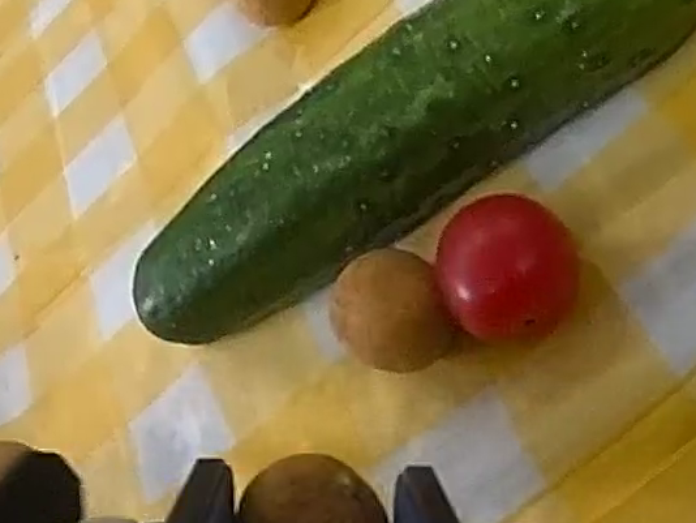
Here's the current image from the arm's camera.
Input: Does a leftward nudge carry the small red tomato @ 508,258 toward the centre or away from the centre of the image?
Output: toward the centre
Input: If the camera were level and pointing due south, would the small red tomato @ 508,258 be toward the east or west?
Output: west
